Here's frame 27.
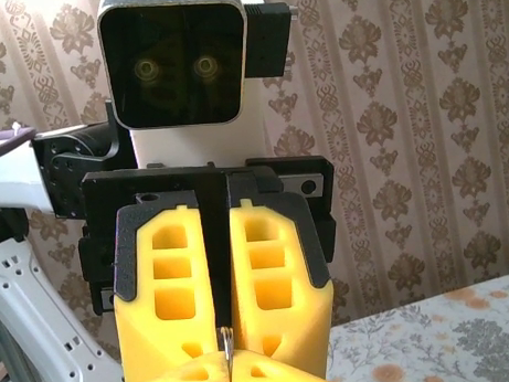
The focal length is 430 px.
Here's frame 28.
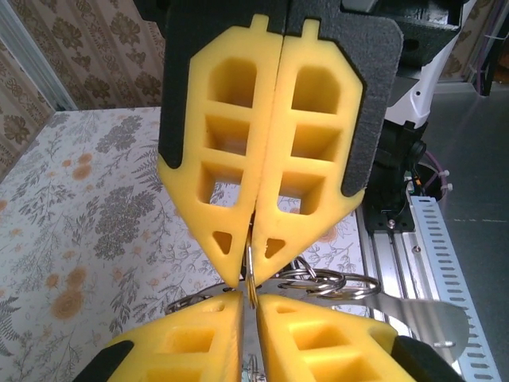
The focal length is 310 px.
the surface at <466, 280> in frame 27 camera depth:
806mm
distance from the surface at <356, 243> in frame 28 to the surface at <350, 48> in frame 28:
434mm
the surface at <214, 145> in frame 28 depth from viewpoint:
84mm
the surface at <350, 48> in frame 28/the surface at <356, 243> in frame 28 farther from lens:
The surface at <356, 243> in frame 28
